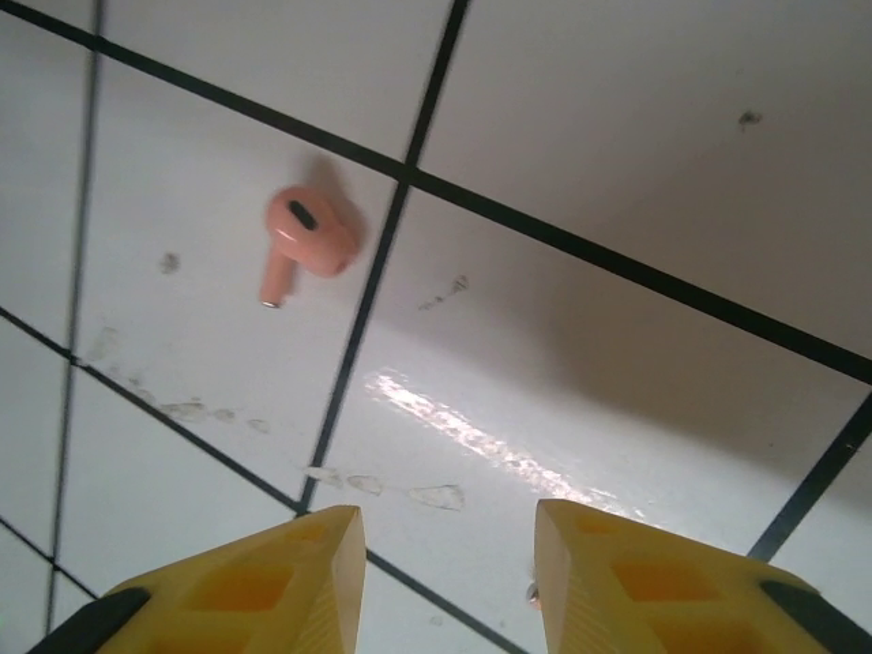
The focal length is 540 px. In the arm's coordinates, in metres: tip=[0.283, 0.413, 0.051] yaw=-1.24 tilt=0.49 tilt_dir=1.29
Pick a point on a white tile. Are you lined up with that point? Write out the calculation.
White tile: pixel (552, 380)
Where the gripper would land: (507, 452)
Gap right in the image ~ 0.011 m
Gap up in the image ~ 0.019 m
Image right, in the arm's axes = (cos(yaw), sin(yaw)) = (cos(-1.24), sin(-1.24)) = (0.325, -0.946)
Image up, in the arm's axes = (-sin(yaw), cos(yaw)) = (0.946, 0.325)
Move = gap right * image right + gap up * image up = 0.011 * (0.325, -0.946) + 0.019 * (0.946, 0.325) = (0.022, -0.004) m
Goal = tip + move = (0.283, 0.413) + (0.022, -0.004) = (0.305, 0.409) m
Distance to move = sqrt(0.022**2 + (-0.004)**2) = 0.022 m
Lined up (within 0.02 m)? 0.022 >= 0.02, so no
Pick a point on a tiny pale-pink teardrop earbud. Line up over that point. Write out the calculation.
Tiny pale-pink teardrop earbud: pixel (307, 232)
Where the gripper would land: (507, 452)
Gap right in the image ~ -0.042 m
Gap up in the image ~ 0.051 m
Image right, in the arm's axes = (cos(yaw), sin(yaw)) = (cos(-1.24), sin(-1.24)) = (0.325, -0.946)
Image up, in the arm's axes = (-sin(yaw), cos(yaw)) = (0.946, 0.325)
Move = gap right * image right + gap up * image up = -0.042 * (0.325, -0.946) + 0.051 * (0.946, 0.325) = (0.035, 0.056) m
Goal = tip + move = (0.283, 0.413) + (0.035, 0.056) = (0.318, 0.469) m
Distance to move = sqrt(0.035**2 + 0.056**2) = 0.066 m
Lined up before the move (within 0.02 m)? 0.066 >= 0.02, so no
